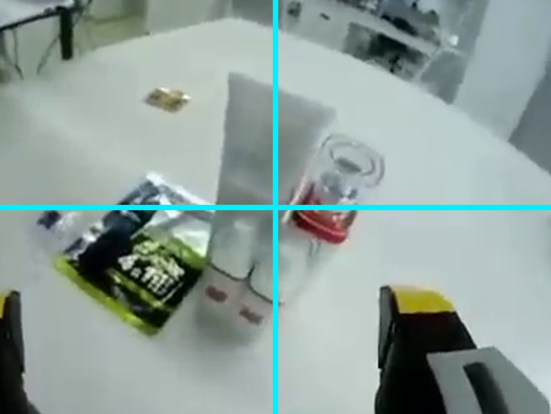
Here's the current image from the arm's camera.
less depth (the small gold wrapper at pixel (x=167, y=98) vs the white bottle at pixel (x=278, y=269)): The white bottle.
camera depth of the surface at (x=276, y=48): 0.836 m.
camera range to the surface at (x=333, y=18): 1.997 m.
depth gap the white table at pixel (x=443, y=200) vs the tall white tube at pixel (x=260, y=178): 0.306 m.
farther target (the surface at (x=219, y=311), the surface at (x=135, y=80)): The surface at (x=135, y=80).
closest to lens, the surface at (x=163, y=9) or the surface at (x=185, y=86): The surface at (x=185, y=86).
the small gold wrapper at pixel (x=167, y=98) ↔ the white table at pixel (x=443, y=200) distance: 0.508 m.
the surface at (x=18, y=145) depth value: 0.305 m.
